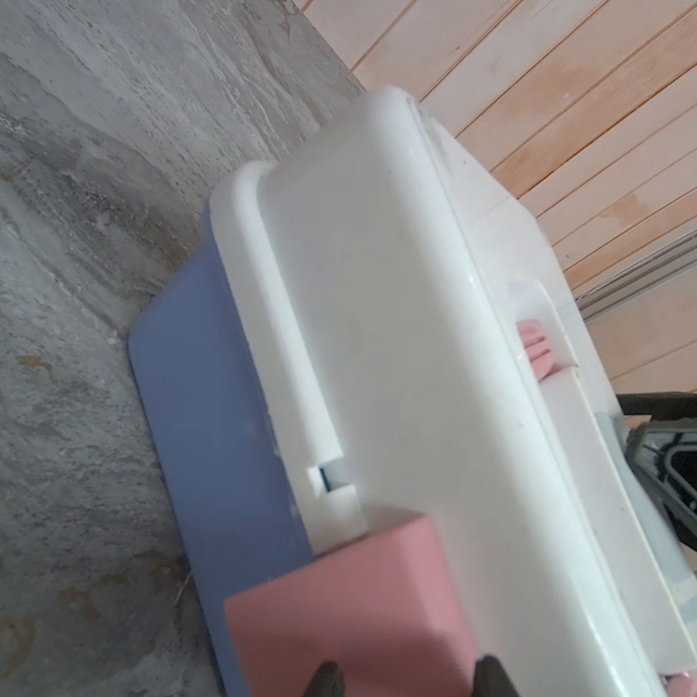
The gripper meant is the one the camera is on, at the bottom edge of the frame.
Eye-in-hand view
fingertip-to-pink latch at pixel (366, 622) distance (millimetres):
14
